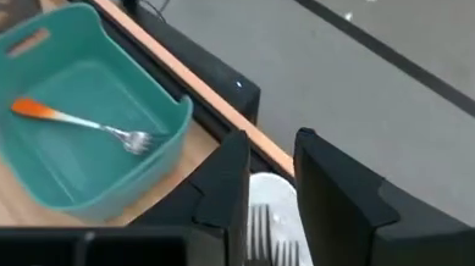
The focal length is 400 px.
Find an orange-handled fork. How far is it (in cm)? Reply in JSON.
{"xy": [138, 140], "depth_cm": 39.5}
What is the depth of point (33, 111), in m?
0.415
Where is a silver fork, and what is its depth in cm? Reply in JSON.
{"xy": [287, 247], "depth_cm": 34.4}
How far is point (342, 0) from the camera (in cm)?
178.2
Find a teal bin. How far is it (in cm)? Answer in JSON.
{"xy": [54, 62], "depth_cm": 43.7}
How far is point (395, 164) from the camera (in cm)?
132.2
